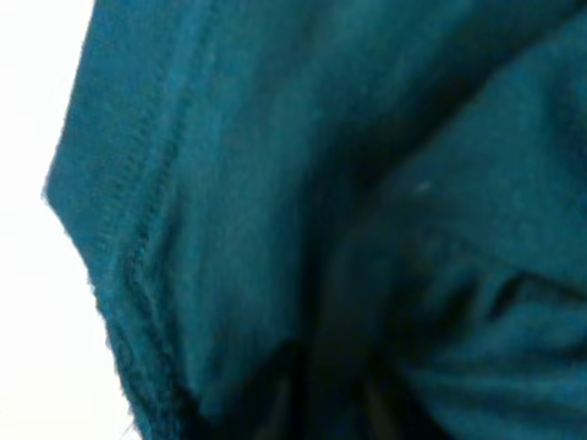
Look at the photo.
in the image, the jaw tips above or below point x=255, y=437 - above
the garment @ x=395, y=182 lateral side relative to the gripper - right
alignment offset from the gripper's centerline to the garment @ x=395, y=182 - 0.6 inches to the right / 1.6 inches up
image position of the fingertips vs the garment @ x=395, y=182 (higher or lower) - lower
